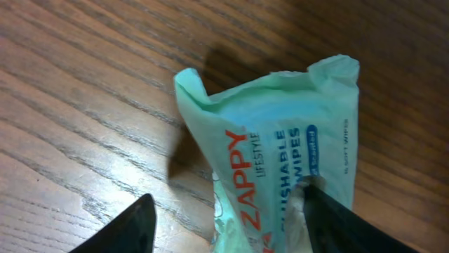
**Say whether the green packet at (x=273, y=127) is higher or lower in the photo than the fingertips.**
Higher

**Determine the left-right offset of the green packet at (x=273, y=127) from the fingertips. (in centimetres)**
Right 1.9 cm

